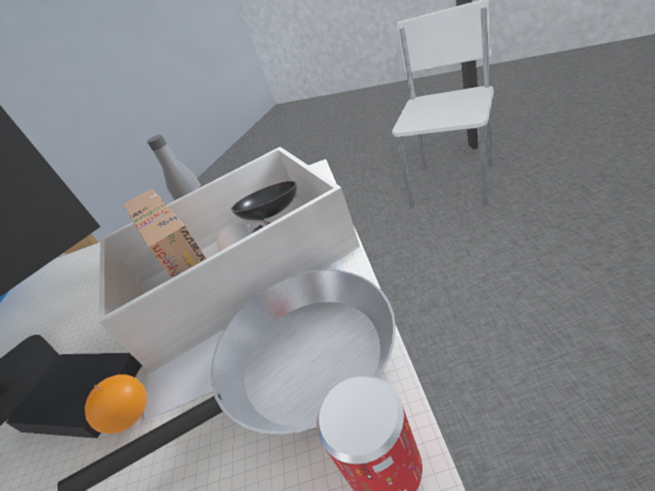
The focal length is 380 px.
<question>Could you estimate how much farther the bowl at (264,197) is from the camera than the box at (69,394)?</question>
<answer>6.9 inches.</answer>
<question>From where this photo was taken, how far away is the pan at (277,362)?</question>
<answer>20.1 inches.</answer>
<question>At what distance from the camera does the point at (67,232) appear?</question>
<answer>26.7 inches.</answer>
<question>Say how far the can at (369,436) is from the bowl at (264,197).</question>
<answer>20.1 inches.</answer>
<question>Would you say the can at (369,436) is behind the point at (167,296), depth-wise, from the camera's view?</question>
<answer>No.</answer>
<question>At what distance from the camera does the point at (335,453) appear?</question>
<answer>11.7 inches.</answer>
